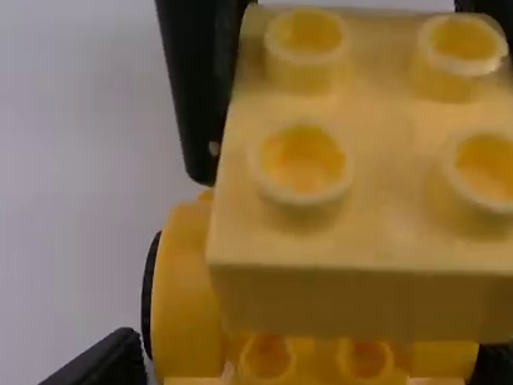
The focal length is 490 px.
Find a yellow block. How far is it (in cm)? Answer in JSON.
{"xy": [389, 209], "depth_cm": 4.6}
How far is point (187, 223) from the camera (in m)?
0.075
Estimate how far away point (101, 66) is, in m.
0.160
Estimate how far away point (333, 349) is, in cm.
6.9
